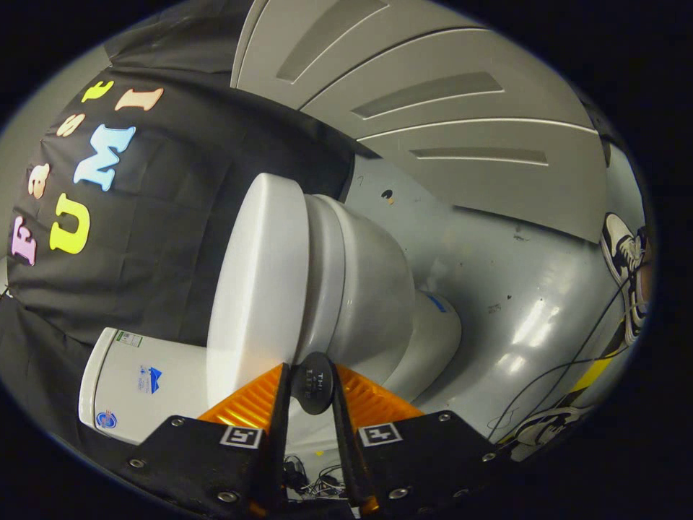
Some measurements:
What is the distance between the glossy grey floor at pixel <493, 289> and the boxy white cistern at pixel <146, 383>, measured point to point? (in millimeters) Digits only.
678
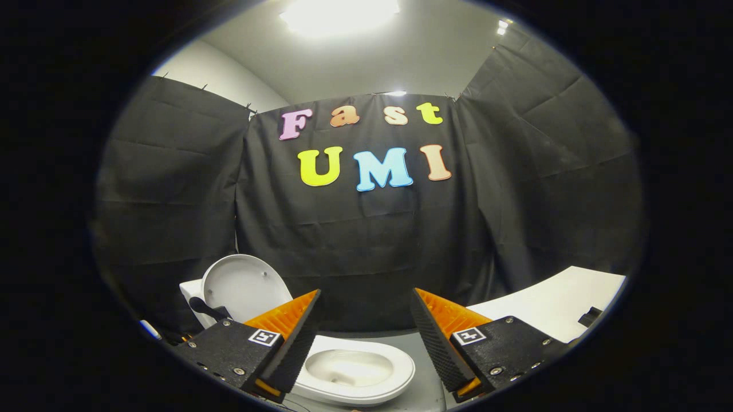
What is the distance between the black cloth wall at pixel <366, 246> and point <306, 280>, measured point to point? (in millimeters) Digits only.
451
